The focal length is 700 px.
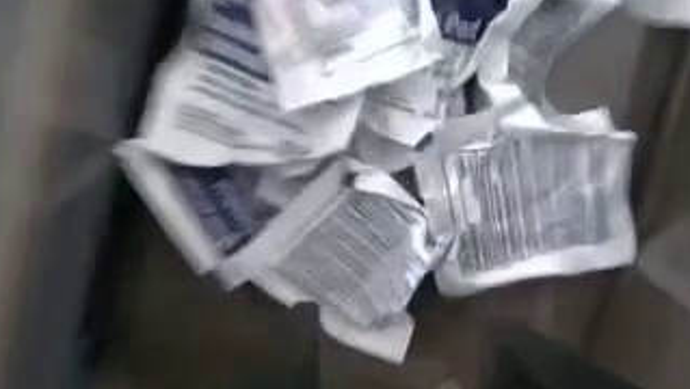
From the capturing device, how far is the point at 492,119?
152 mm

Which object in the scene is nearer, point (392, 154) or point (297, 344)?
point (297, 344)

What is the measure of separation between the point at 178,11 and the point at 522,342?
12.0cm

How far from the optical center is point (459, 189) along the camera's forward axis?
0.517ft

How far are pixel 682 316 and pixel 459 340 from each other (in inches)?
2.04

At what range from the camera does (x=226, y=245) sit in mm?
173

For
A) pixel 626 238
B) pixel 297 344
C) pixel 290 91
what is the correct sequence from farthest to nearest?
pixel 626 238
pixel 290 91
pixel 297 344

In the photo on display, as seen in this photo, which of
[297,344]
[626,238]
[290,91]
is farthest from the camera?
[626,238]

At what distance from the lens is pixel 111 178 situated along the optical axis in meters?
0.176

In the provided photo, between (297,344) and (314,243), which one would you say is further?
(314,243)

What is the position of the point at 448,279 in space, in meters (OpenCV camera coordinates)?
(0.025, 0.020, 0.167)

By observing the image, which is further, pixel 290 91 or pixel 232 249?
pixel 232 249

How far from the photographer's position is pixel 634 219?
0.559 feet

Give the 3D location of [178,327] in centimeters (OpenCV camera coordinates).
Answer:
(-4.4, 3.5, 18.3)

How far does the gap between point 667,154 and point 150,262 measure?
132mm

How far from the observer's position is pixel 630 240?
16.8 cm

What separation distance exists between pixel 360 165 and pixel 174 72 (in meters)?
0.049

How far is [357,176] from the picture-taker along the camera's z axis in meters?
0.158

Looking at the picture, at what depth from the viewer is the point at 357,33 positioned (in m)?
0.143

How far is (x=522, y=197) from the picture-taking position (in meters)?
0.161

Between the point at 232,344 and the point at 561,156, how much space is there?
3.71 inches

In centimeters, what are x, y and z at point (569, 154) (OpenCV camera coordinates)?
(5.1, -0.9, 15.9)

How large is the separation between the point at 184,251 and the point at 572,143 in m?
0.097
